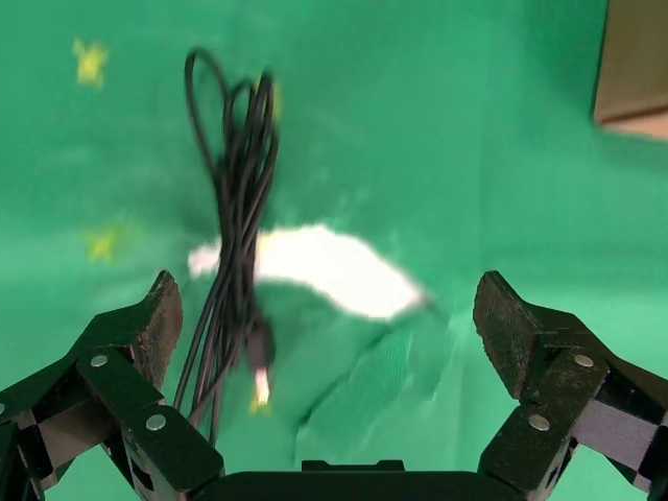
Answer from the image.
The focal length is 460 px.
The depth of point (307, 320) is 20 cm.
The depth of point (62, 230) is 17 cm.
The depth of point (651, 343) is 24 cm.
